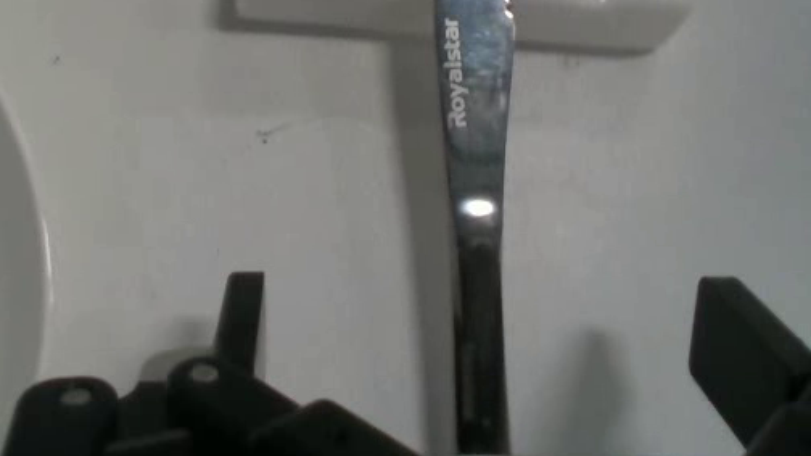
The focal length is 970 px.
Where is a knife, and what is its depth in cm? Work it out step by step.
Location: (473, 7)
Opposite edges: (442, 106), (508, 104)
Size in the image = √((508 − 442)² + (106 − 104)²) = 66 px
Actual size ≈ 1.5 cm
Depth = focal length × actual size ÷ size in the image = 970 × 1.5 ÷ 66 = 22.0 cm
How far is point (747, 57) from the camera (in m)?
0.244
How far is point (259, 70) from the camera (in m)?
0.231
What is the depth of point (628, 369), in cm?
22.1
